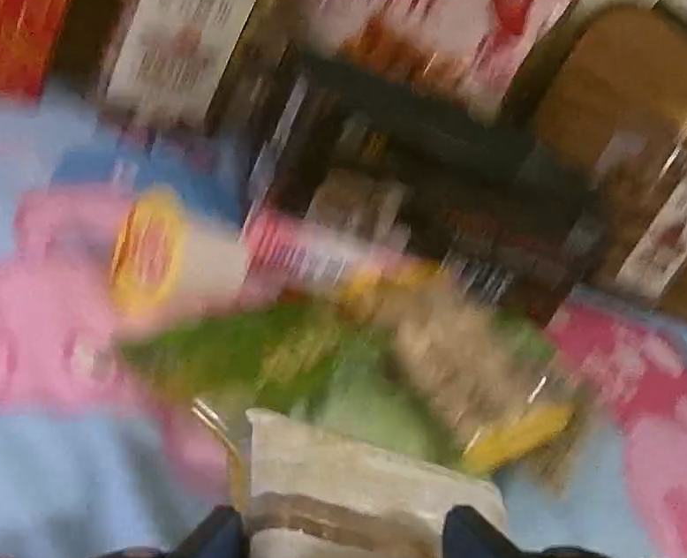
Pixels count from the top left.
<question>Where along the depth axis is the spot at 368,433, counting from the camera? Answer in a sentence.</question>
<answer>Looking through the camera, the spot at 368,433 is about 22.0 cm away.</answer>
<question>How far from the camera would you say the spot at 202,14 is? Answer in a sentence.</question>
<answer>Relative to the camera, the spot at 202,14 sits at a depth of 34.6 cm.</answer>
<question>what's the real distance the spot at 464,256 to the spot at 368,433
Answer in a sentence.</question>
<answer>The 3D distance between the spot at 464,256 and the spot at 368,433 comes to 15.9 cm.</answer>
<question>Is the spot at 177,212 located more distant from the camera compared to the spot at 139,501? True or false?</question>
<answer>true</answer>
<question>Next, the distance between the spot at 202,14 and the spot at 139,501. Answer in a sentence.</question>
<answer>The spot at 139,501 lies at a distance from the spot at 202,14 of about 27.4 cm.</answer>
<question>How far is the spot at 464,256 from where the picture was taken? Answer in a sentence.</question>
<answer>The depth at the spot at 464,256 is 35.3 cm.</answer>
